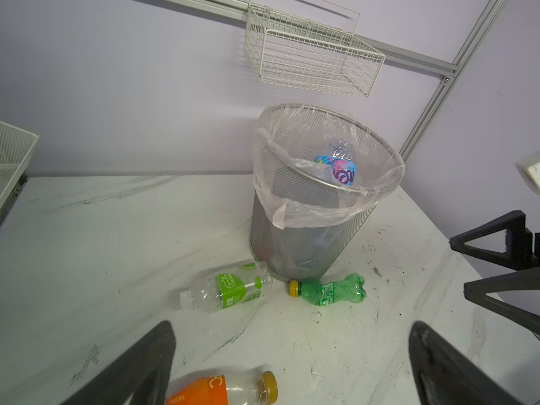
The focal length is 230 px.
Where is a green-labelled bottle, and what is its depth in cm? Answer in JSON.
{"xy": [321, 294], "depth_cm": 46.5}
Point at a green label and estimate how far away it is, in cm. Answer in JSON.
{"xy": [232, 286], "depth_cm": 41.5}
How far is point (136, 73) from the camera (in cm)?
50.1
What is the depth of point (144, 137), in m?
0.591
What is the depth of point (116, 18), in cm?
43.7
